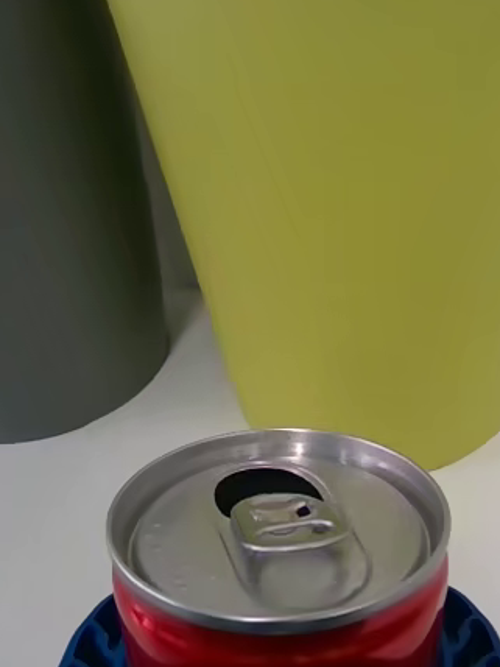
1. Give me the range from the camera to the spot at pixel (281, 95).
Approximately 0.188 meters.
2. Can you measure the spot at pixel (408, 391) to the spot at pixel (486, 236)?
0.074 meters or so.
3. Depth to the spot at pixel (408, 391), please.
Roughly 0.258 meters from the viewpoint.
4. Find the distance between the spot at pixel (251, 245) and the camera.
I'd estimate 0.230 meters.
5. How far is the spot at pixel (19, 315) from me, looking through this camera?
Around 0.307 meters.
